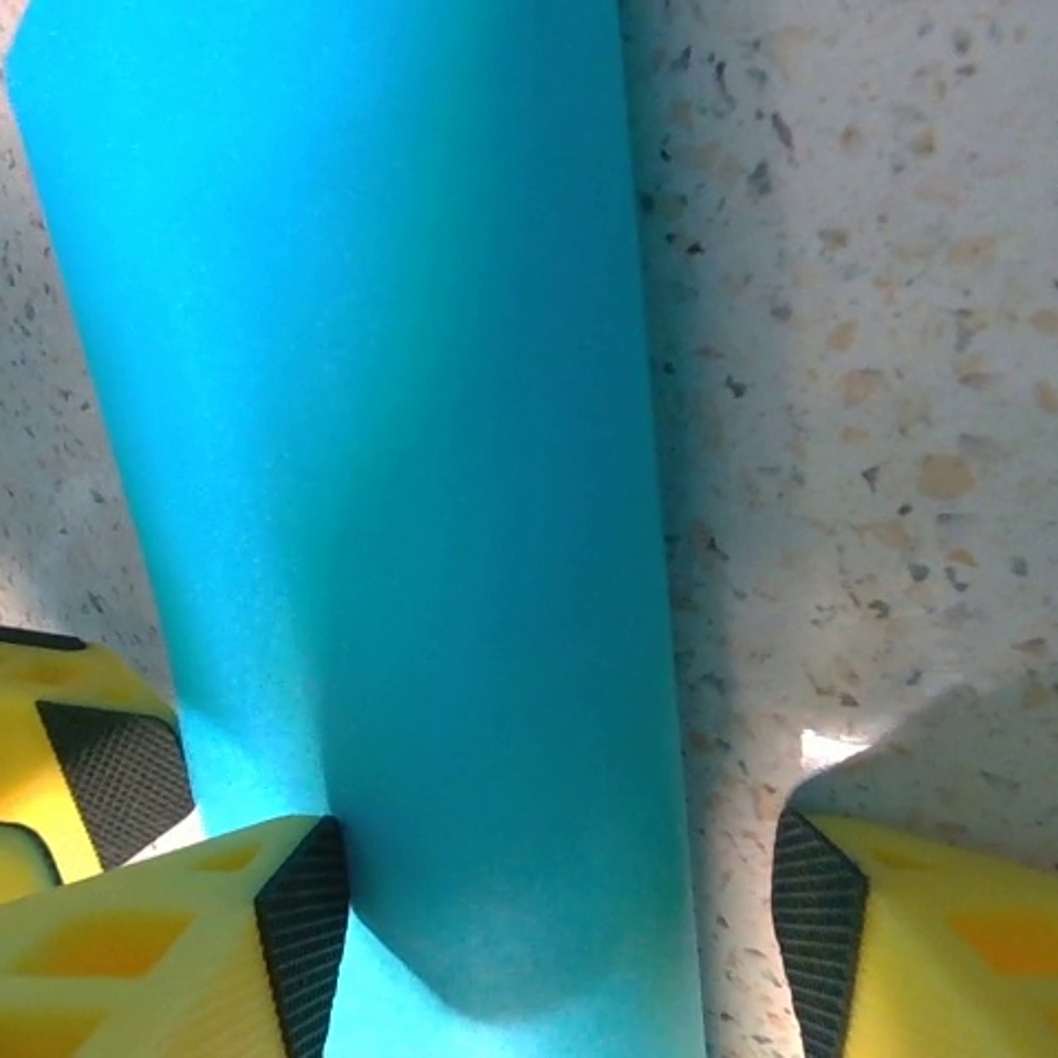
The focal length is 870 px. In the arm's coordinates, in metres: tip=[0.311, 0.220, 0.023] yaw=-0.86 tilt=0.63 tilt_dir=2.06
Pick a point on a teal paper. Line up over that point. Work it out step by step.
Teal paper: pixel (340, 221)
Where the gripper would land: (560, 858)
Gap right in the picture ~ -0.013 m
Gap up in the picture ~ 0.065 m
Picture right, in the arm's axes = (cos(yaw), sin(yaw)) = (cos(-0.86), sin(-0.86)) = (0.652, -0.758)
Picture up, in the arm's axes = (-sin(yaw), cos(yaw)) = (0.758, 0.652)
Move = gap right * picture right + gap up * picture up = -0.013 * (0.652, -0.758) + 0.065 * (0.758, 0.652) = (0.041, 0.052) m
New position = tip + move = (0.311, 0.220) + (0.041, 0.052) = (0.352, 0.272) m
Length of the move = sqrt(0.041**2 + 0.052**2) = 0.066 m
Lined up before the move (within 0.02 m)? 0.066 >= 0.02, so no
